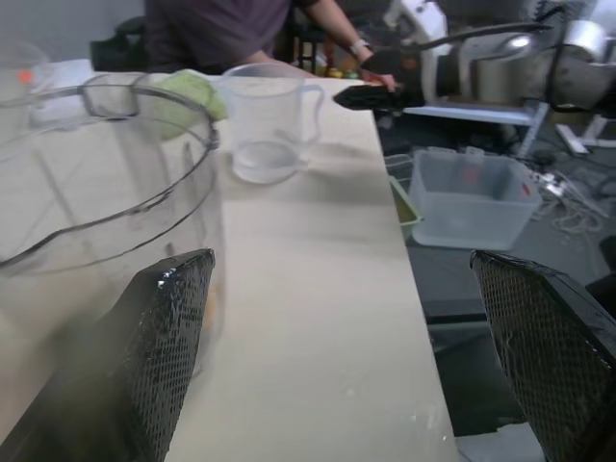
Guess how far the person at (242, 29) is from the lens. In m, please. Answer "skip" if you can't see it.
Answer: 0.891
